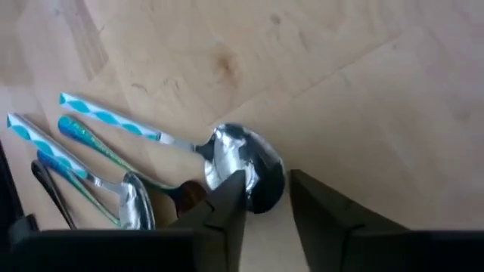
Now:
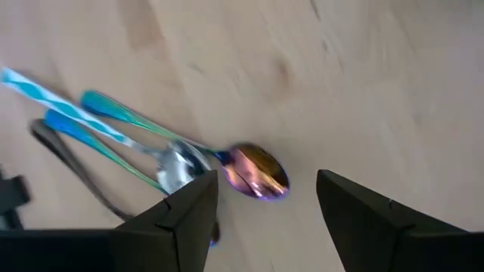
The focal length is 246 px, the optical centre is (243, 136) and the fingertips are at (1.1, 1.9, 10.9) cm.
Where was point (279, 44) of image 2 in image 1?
[218, 34]
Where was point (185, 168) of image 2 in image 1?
[136, 208]
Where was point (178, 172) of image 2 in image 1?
[130, 212]
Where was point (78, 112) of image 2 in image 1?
[51, 148]
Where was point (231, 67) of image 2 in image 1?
[171, 78]
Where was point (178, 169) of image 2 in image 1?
[131, 209]
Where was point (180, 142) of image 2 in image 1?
[133, 178]
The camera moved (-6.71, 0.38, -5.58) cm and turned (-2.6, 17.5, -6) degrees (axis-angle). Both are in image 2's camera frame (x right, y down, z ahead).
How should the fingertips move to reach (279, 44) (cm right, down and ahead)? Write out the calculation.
In image 1: (218, 34)
Lens distortion: small
Corrected for the turn = (218, 34) rotated by (2.6, -17.5, 6) degrees = (149, 6)
Disparity in x = 149 - 279 = -130 px
Pixels from centre = 149 - 243 = -94 px
Depth = (focal length * move right - pixels from centre * move ahead) / disparity = (246 * (-6.71) - (-94) * (-5.58)) / (-130) = (-1650.66 - 524.52) / (-130) = -2175.18 / (-130) = 16.7 cm
Right of the camera = (x - centre x) * depth / focal length = (279 - 243) * 16.7 / 246 = 2.4 cm
Down from the camera = (y - centre y) * depth / focal length = (44 - 136) * 16.7 / 246 = -6.2 cm
From the fingertips = (right, down, depth) - fingertips = (2.4, -6.2, 16.7) - (1.1, 1.9, 10.9) = (1.3, -8.1, 5.8) cm
If I closed now, would that point be between the fingertips? no
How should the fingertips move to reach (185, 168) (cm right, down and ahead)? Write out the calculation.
In image 1: (136, 208)
Lens distortion: small
Corrected for the turn = (136, 208) rotated by (2.6, -17.5, 6) degrees = (23, 192)
Disparity in x = 23 - 185 = -162 px
Pixels from centre = 23 - 243 = -220 px
Depth = (focal length * move right - pixels from centre * move ahead) / disparity = (246 * (-6.71) - (-220) * (-5.58)) / (-162) = (-1650.66 - 1227.6) / (-162) = -2878.26 / (-162) = 17.8 cm
Right of the camera = (x - centre x) * depth / focal length = (185 - 243) * 17.8 / 246 = -4.2 cm
Down from the camera = (y - centre y) * depth / focal length = (168 - 136) * 17.8 / 246 = 2.3 cm
From the fingertips = (right, down, depth) - fingertips = (-4.2, 2.3, 17.8) - (1.1, 1.9, 10.9) = (-5.3, 0.4, 6.9) cm
If I closed now, would that point be between the fingertips? no
